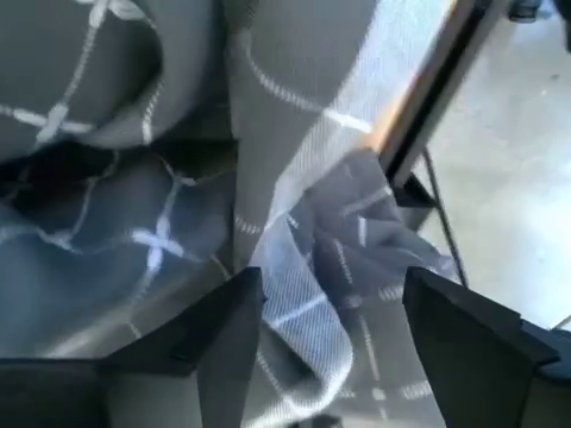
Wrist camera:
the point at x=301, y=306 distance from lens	10.7 centimeters
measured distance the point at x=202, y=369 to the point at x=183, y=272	4.8 centimeters
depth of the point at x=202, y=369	6.0 centimeters
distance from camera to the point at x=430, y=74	14.8 centimeters
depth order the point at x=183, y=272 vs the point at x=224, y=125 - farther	the point at x=224, y=125
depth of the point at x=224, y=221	11.3 centimeters
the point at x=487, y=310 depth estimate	7.4 centimeters
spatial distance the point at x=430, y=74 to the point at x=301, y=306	10.3 centimeters
